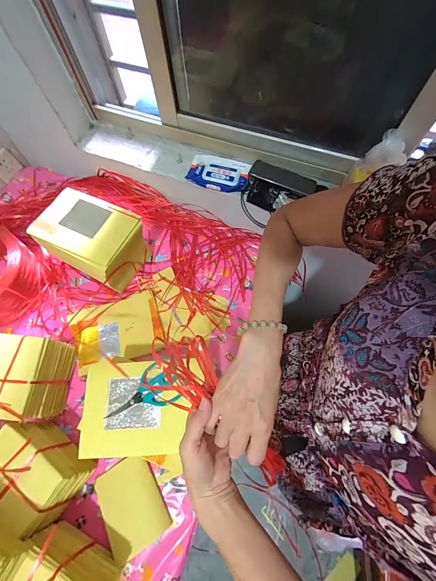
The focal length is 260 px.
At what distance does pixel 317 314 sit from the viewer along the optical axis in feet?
3.48

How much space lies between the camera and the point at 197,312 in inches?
27.56

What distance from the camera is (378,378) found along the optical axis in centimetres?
22.0

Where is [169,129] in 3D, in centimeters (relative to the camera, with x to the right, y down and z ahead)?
(-13.6, -44.6, 71.5)

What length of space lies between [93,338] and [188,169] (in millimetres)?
535

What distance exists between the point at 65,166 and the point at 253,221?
71.3 cm

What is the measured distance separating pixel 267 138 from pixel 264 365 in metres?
0.56

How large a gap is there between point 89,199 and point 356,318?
2.246ft

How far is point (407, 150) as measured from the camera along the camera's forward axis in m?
0.49

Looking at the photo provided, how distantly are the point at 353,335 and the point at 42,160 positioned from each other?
1.15m

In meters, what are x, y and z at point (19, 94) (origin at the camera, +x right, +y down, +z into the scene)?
(-0.537, -0.529, 0.697)

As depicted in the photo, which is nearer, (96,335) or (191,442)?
(191,442)

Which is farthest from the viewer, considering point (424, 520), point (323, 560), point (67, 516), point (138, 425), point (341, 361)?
point (323, 560)

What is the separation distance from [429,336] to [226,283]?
560 mm

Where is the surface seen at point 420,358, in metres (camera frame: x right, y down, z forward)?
(0.151, 0.050, 0.192)

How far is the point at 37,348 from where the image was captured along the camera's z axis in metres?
0.55

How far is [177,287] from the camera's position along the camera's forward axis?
0.71 meters

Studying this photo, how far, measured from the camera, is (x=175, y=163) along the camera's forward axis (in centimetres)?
75.5

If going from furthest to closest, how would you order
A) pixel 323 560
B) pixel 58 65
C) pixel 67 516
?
1. pixel 323 560
2. pixel 58 65
3. pixel 67 516

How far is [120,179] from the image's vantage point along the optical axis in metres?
0.80

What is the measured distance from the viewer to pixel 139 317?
703mm

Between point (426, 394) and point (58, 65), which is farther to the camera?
point (58, 65)

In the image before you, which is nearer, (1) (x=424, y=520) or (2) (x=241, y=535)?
(1) (x=424, y=520)
